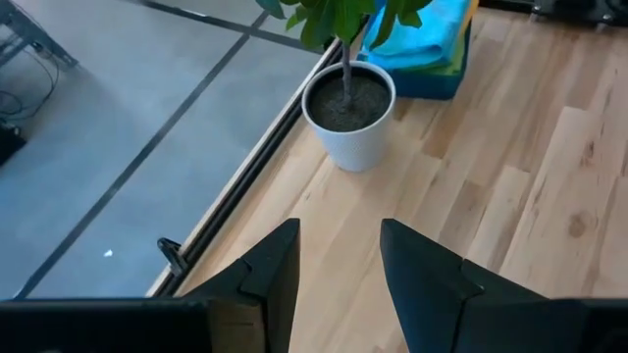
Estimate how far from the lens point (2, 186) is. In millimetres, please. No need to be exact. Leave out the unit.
2047
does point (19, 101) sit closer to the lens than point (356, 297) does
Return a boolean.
False
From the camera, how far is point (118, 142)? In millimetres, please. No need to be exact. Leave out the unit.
2028
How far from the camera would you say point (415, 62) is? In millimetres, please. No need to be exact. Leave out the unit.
511
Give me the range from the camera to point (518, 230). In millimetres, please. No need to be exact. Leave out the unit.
444
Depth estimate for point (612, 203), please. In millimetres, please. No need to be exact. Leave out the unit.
433
